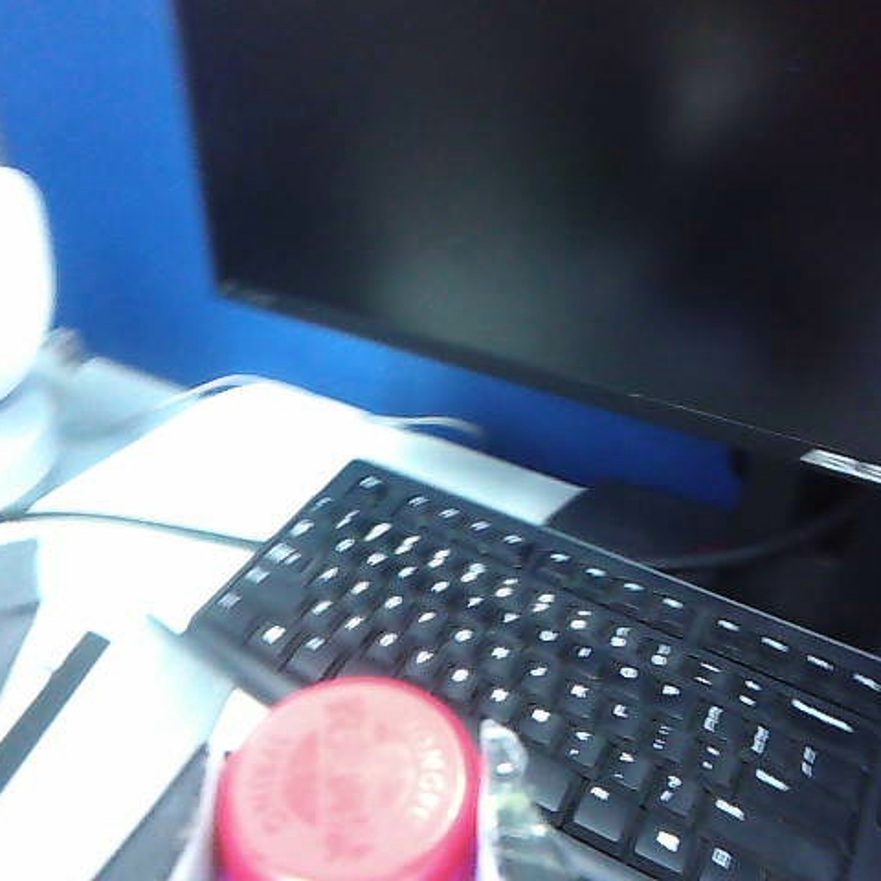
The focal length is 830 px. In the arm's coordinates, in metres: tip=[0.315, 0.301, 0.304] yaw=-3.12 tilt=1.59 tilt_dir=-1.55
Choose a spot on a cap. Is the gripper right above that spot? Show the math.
Cap: at (347, 779)
Spot straight below the gripper: (351, 763)
Gap right in the image ≈ 0.001 m
Gap up in the image ≈ -0.007 m
Image right, in the arm's axes = (cos(yaw), sin(yaw)) = (cos(-3.12), sin(-3.12)) = (-1.000, -0.022)
Image up, in the arm's axes = (-sin(yaw), cos(yaw)) = (0.022, -1.000)
Move = gap right × image right + gap up × image up = 0.001 × (-1.000, -0.022) + (-0.007) × (0.022, -1.000) = (-0.001, 0.007) m
New position = tip + move = (0.315, 0.301) + (-0.001, 0.007) = (0.314, 0.308) m
Length of the move = √((-0.001)² + 0.007²) = 0.007 m
Lined up (within 0.02 m)? 0.007 < 0.02, so yes
